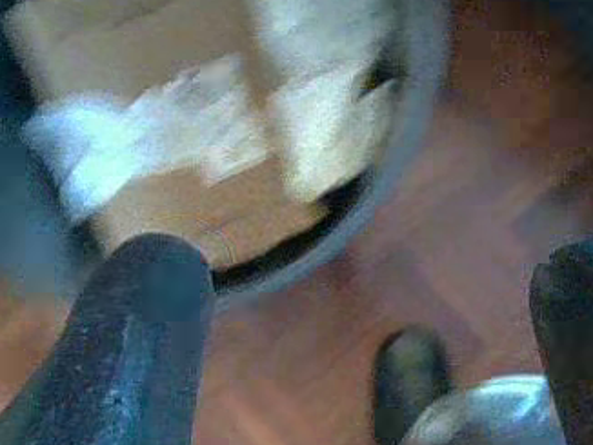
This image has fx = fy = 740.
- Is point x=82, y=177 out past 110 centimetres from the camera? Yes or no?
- no
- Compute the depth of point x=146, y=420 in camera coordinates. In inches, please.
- Depth: 2.6 inches.
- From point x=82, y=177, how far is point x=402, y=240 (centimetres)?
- Best guess: 28.4 centimetres.
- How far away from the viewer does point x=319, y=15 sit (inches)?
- 19.3 inches or so.
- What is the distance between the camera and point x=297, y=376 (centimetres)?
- It's about 65.4 centimetres away.
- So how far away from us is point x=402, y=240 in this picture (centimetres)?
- 65.7 centimetres.
